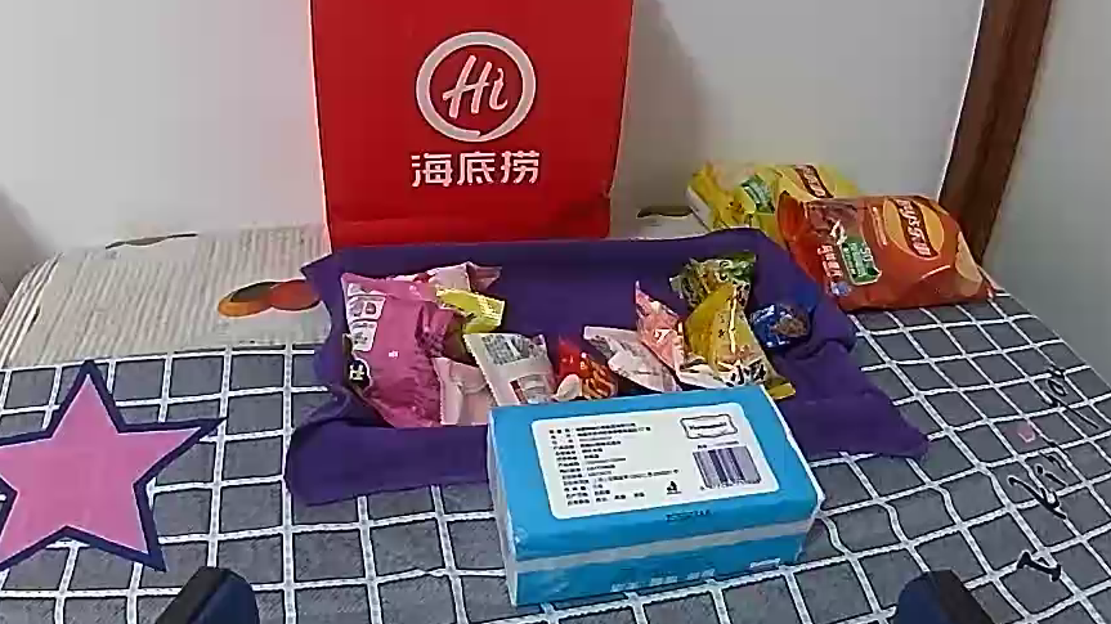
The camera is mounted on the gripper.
The purple cloth located at (564, 287) is the destination. Which way should the red snack pack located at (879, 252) be pushed: left or right?
Answer:
Left
What displacement of the red snack pack located at (879, 252), in camera-frame left/right, up/down and forward/back, would make it coincide with the blue box located at (636, 490)? (in inches)
Answer:
8.7 in to the left; 5.8 in down; 9.7 in back
If someone slid the red paper bag located at (471, 43) over to the blue box located at (636, 490), would it travel up or down in the frame?
Answer:
Down
In this photo, would you say the purple cloth located at (564, 287) is down or up from the red paper bag located at (471, 43)?
Answer:
Down
Which side of the red paper bag located at (471, 43) is the red snack pack on in the image, left or right?
Answer:
Right
depth check: moving the purple cloth located at (564, 287) to the blue box located at (636, 490), does it go closer to the camera or farther from it?
Answer:
Closer
Does the width of the blue box located at (636, 490) fall short of 7 in?
Answer:
Yes
